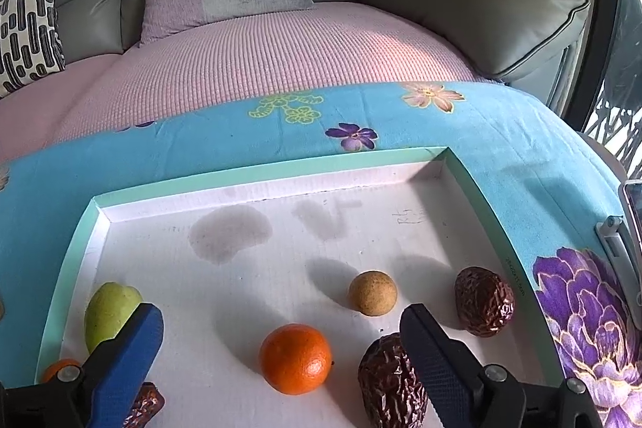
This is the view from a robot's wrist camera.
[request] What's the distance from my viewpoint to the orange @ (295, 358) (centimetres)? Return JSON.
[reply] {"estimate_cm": 14}
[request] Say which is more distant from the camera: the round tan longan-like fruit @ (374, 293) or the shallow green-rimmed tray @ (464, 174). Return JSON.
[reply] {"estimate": "shallow green-rimmed tray"}
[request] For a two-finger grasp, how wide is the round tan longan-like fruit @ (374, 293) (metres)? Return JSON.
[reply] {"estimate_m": 0.03}
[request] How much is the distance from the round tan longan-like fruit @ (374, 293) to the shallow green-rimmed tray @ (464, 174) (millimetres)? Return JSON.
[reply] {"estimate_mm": 121}
